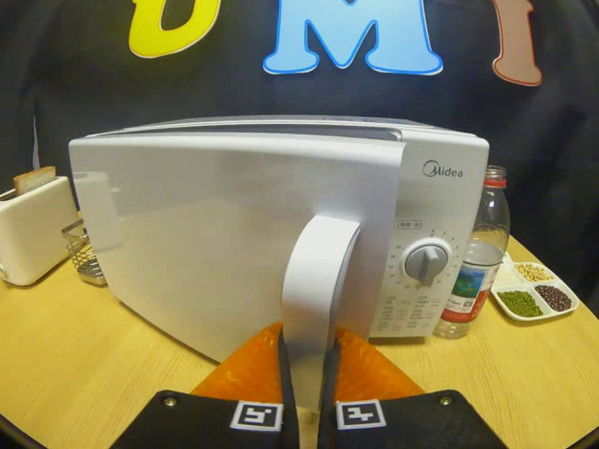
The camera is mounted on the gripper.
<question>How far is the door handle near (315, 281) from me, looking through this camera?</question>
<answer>0.106 meters</answer>
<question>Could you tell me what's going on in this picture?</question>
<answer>A gripper with orange fingers is at the handle of a white Midea microwave on a table, with a toaster, a bottle and a dish of beans and grains nearby.</answer>
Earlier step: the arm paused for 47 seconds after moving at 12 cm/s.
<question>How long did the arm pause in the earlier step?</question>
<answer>47 seconds</answer>
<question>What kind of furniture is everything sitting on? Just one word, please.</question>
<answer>Table</answer>
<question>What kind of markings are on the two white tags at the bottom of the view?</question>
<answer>Black square marker patterns</answer>
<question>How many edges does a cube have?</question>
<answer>A cube has 12 edges.</answer>
